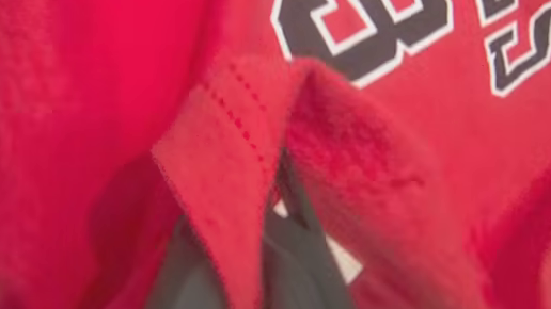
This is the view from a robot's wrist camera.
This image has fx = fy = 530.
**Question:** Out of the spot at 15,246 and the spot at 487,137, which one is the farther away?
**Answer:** the spot at 487,137

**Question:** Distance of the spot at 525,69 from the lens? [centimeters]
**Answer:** approx. 21.2 cm

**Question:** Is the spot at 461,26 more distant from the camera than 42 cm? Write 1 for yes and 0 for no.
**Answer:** 0

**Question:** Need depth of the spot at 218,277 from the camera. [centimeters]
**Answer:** approx. 7.3 cm

